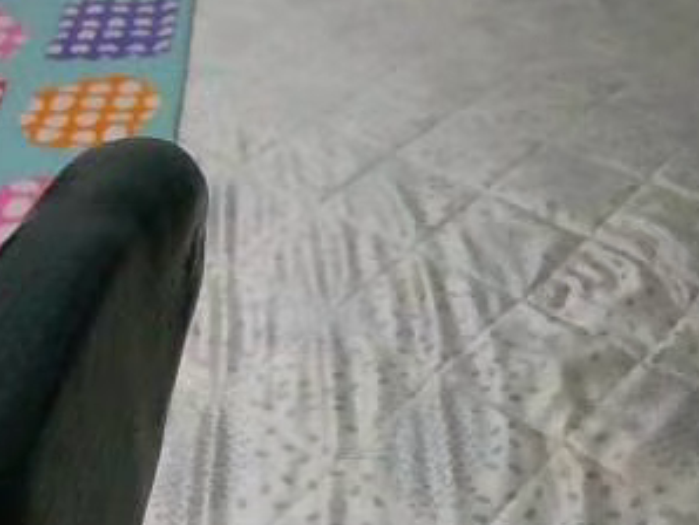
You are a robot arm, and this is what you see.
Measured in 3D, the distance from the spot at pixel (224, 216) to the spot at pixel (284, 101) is 17.0 cm.
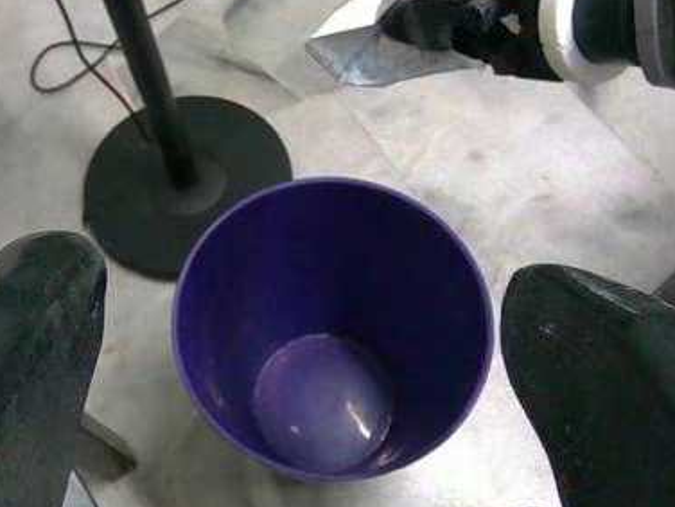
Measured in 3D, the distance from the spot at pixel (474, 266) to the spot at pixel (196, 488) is 42.9 cm.
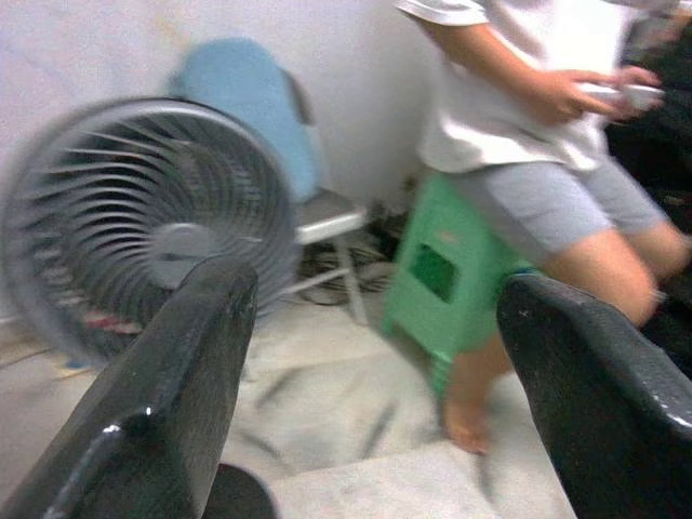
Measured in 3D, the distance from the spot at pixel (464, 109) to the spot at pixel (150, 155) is 67.2 cm.
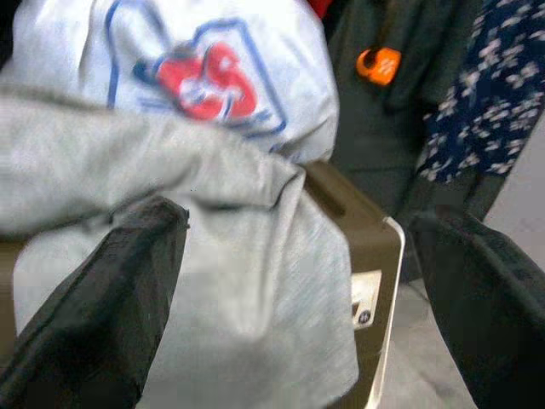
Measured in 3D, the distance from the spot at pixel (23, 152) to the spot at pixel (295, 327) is 19.0 cm.
